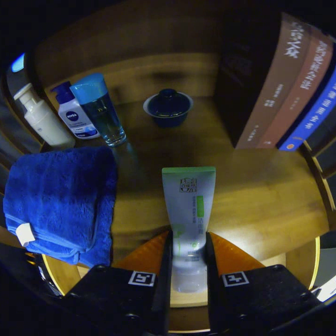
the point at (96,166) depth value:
0.162 metres
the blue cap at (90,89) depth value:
0.130 metres
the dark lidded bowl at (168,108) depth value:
0.206 metres
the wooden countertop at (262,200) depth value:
0.171 metres
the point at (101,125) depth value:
0.191 metres
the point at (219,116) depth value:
0.259 metres
